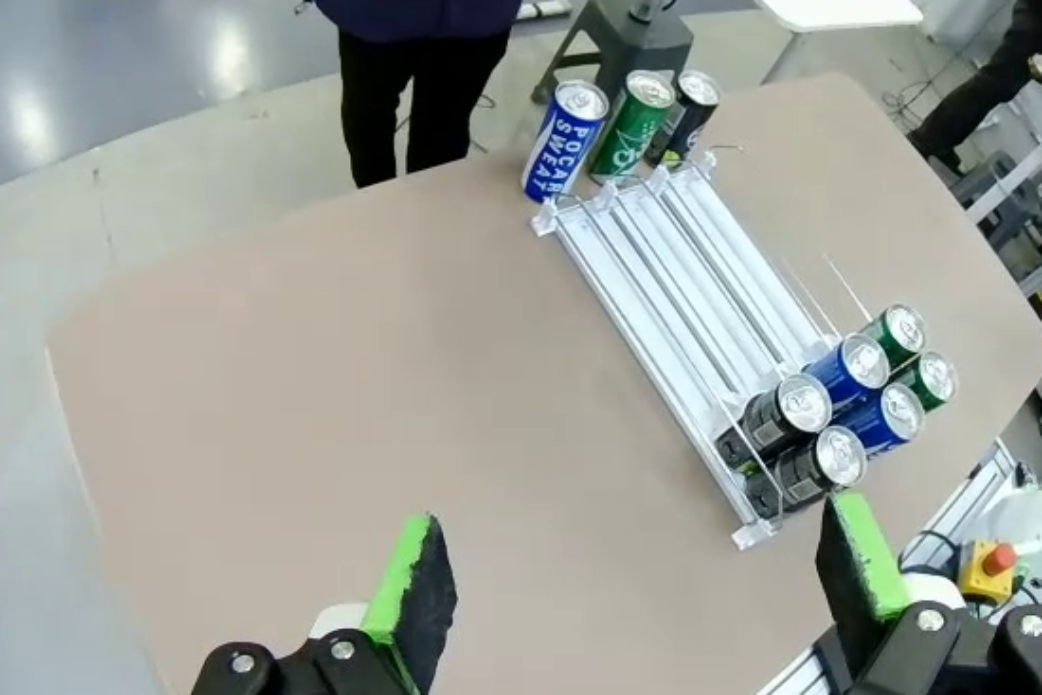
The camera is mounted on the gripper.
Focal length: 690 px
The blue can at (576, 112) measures 4.9 cm across.
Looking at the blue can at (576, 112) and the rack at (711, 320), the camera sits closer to the blue can.
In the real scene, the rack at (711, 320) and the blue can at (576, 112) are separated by 25.1 cm, point to point.
